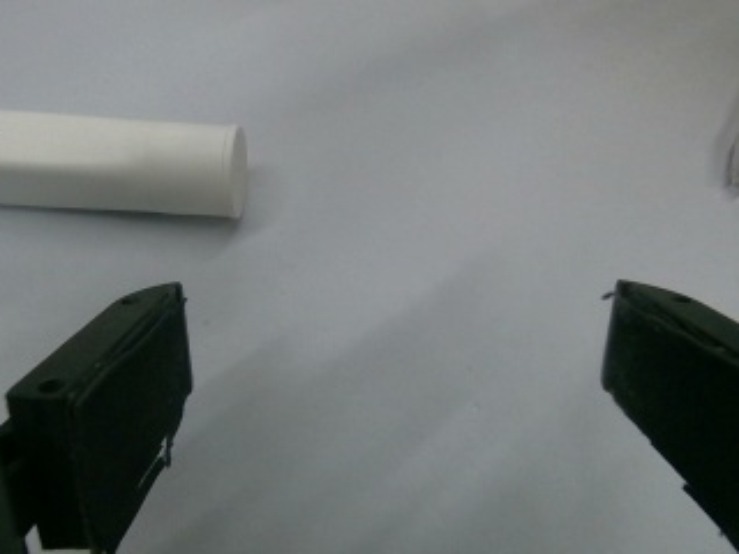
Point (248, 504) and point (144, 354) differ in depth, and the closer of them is point (144, 354).
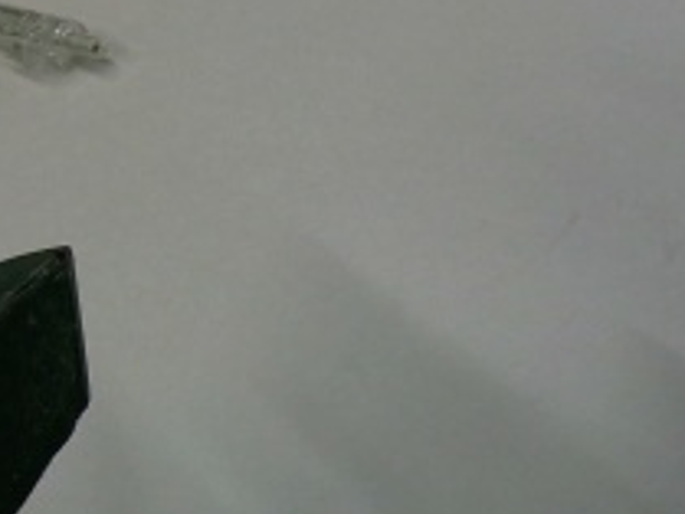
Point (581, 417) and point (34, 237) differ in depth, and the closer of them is point (581, 417).
